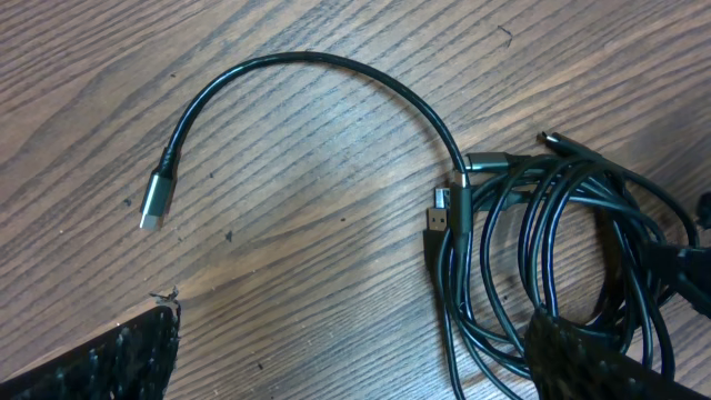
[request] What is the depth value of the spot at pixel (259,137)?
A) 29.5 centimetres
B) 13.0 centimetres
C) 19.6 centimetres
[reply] C
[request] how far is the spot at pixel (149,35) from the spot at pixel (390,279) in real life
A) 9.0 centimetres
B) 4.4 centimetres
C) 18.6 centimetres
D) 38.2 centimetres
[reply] C
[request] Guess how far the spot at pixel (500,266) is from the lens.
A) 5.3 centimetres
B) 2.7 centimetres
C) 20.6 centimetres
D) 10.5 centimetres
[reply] C
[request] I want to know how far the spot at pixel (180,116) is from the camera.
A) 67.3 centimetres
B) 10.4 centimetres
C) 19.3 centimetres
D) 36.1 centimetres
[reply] C
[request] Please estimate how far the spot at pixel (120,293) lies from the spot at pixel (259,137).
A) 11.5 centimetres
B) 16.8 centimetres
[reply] A
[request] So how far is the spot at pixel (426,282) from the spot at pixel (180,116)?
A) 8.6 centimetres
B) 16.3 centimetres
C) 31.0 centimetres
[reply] B
